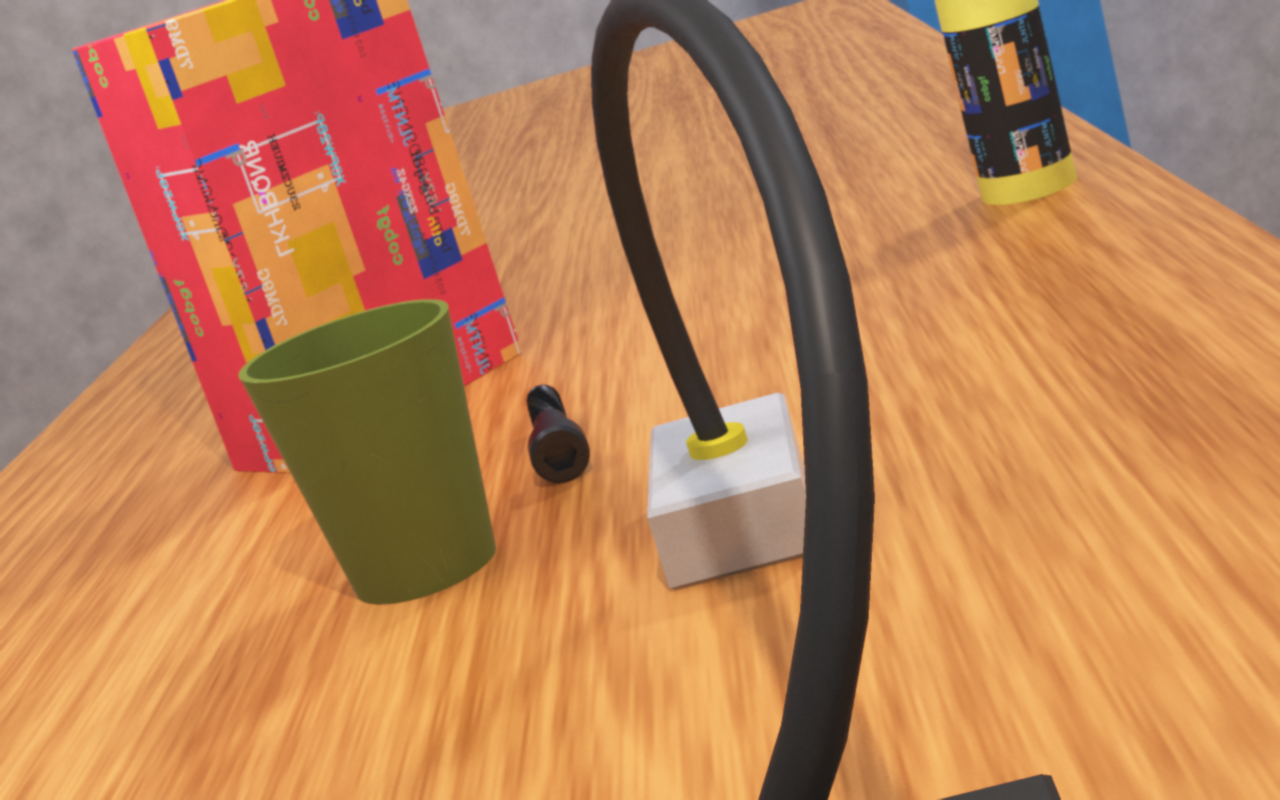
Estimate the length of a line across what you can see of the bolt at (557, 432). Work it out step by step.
Physical span ≈ 2.2 cm
Edge pixels: (530, 434), (583, 432)
Apparent span = √((583 − 530)² + (434 − 432)²) = 53 px
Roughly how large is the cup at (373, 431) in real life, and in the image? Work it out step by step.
Physical span ≈ 11.6 cm
Edge pixels: (336, 320), (428, 595)
Apparent span = √((428 − 336)² + (595 − 320)²) = 290 px
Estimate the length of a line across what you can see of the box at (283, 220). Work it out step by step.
Physical span ≈ 16.3 cm
Edge pixels: (157, 269), (457, 154)
Apparent span = √((457 − 157)² + (269 − 154)²) = 321 px
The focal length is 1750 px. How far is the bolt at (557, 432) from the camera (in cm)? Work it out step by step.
Distance = focal length × physical span ÷ apparent span = 1750 × 2.2 ÷ 53 = 72.6 cm
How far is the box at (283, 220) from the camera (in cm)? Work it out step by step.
Distance = focal length × physical span ÷ apparent span = 1750 × 16.3 ÷ 321 = 88.9 cm
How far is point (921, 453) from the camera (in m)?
0.633
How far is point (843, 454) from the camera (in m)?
0.275
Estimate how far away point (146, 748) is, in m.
0.586
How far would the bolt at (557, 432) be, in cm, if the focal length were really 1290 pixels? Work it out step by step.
Distance = focal length × physical span ÷ apparent span = 1290 × 2.2 ÷ 53 = 53.5 cm
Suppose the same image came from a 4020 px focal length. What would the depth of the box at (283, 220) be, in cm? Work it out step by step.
Distance = focal length × physical span ÷ apparent span = 4020 × 16.3 ÷ 321 = 204.1 cm
